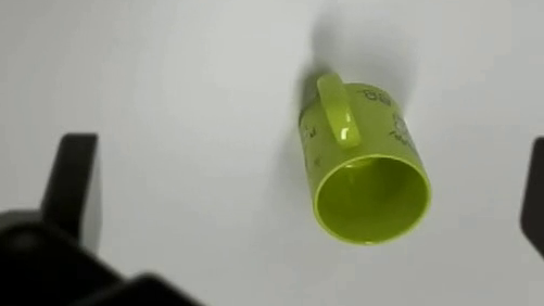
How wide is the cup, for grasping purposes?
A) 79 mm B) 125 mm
A

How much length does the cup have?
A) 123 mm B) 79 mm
A

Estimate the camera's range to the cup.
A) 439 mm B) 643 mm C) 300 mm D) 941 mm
B

